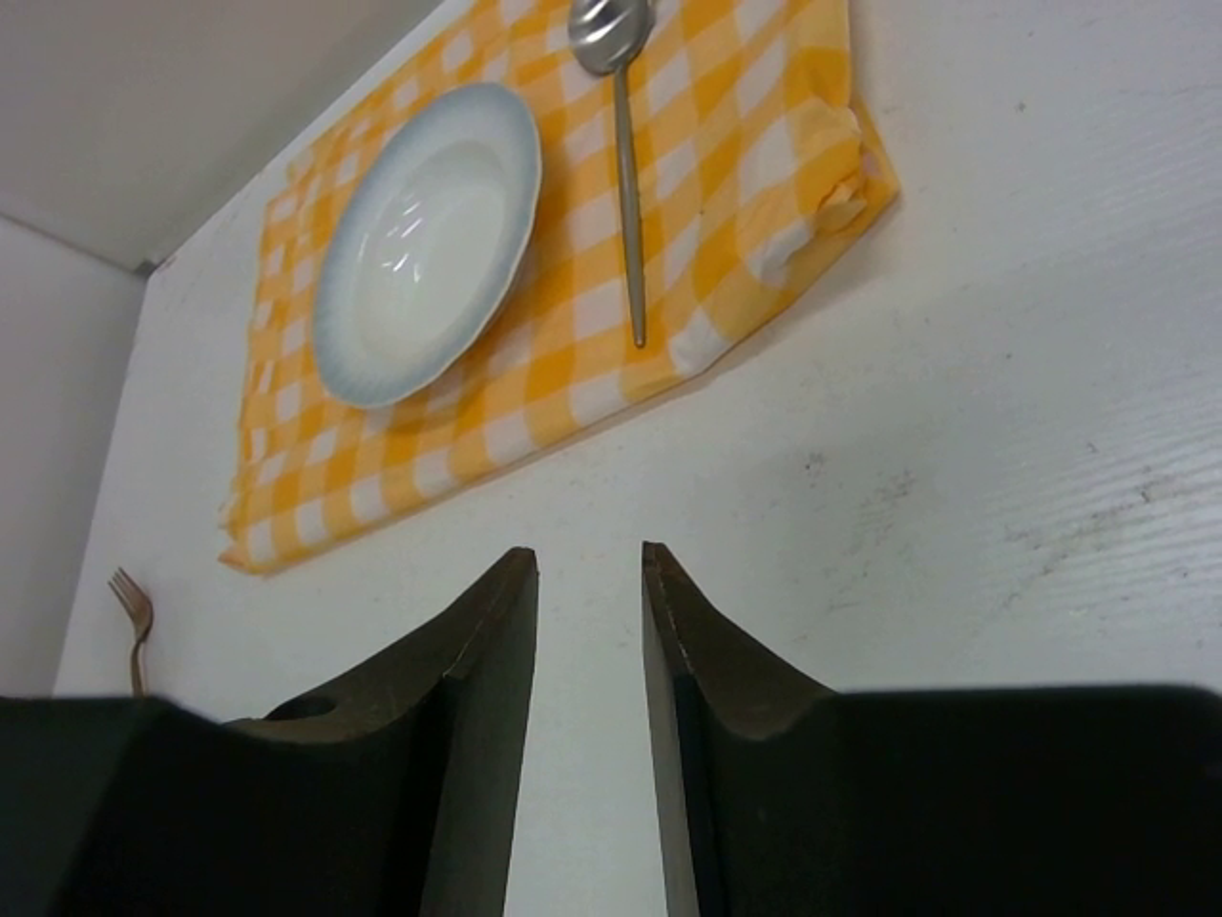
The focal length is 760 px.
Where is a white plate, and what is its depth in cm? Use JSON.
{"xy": [426, 249], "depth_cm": 42.2}
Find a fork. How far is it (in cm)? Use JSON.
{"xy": [134, 600], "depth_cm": 57.9}
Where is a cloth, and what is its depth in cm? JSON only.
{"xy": [760, 161], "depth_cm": 26.3}
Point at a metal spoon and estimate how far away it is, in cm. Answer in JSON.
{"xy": [608, 29], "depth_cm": 36.9}
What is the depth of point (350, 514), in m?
0.404
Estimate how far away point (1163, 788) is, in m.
0.030
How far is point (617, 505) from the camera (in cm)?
30.8
